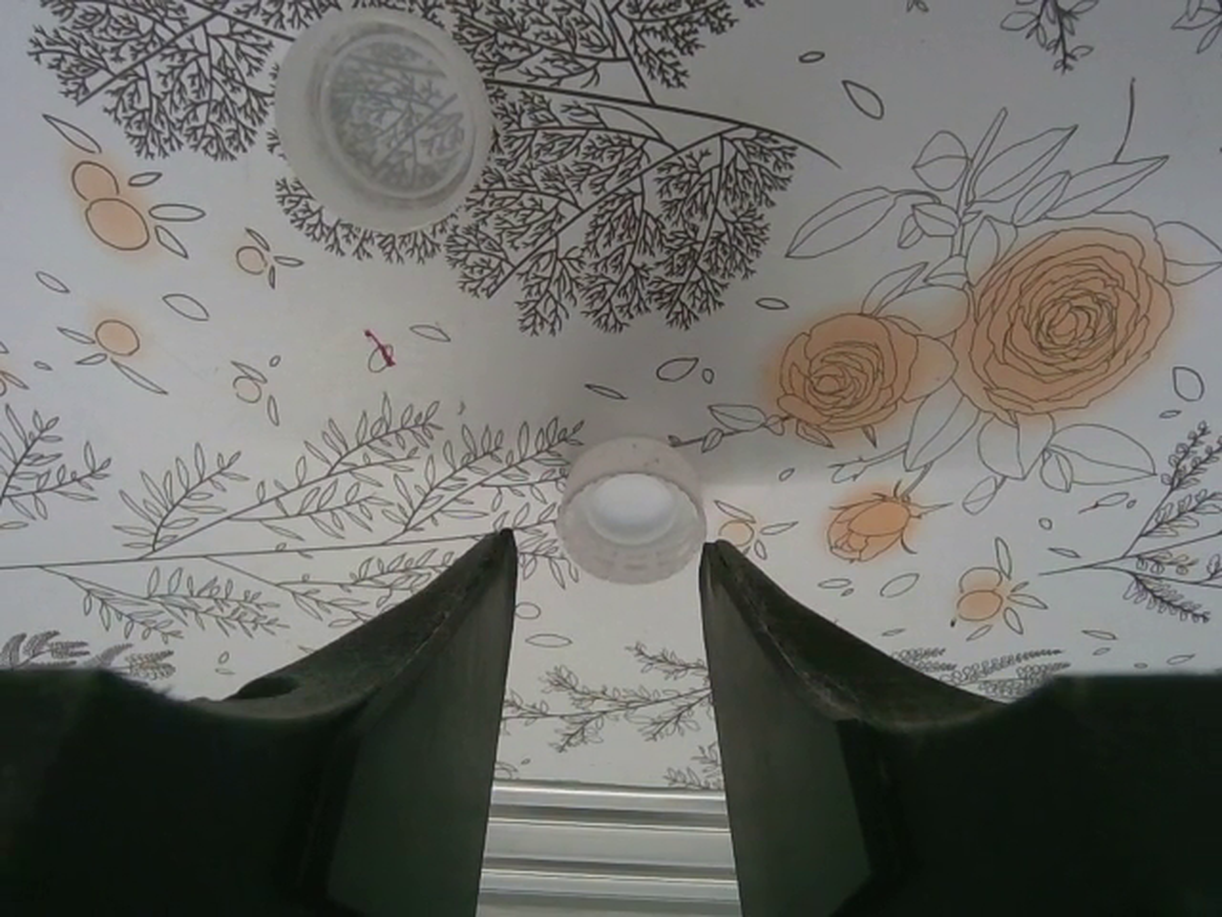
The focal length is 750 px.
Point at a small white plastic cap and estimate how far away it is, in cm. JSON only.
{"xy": [631, 511], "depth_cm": 15.3}
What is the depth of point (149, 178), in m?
0.134
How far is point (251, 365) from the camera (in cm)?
15.3
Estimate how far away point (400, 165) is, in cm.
13.1
